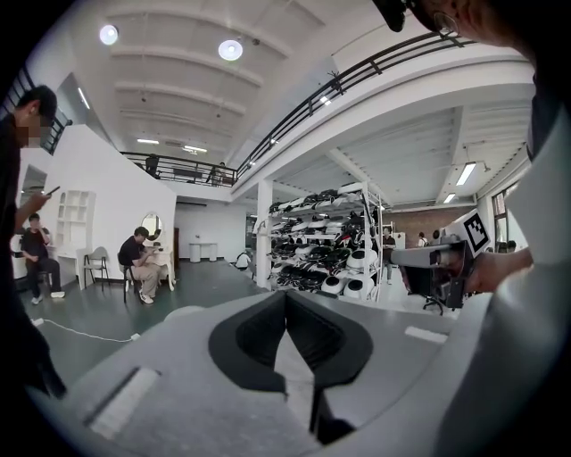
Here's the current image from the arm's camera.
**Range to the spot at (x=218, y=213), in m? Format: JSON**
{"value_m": 5.64}

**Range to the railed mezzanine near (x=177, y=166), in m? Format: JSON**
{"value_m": 4.21}

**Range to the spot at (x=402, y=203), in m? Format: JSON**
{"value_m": 4.97}

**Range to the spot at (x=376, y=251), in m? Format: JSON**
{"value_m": 1.62}

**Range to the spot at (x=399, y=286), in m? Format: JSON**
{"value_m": 2.87}

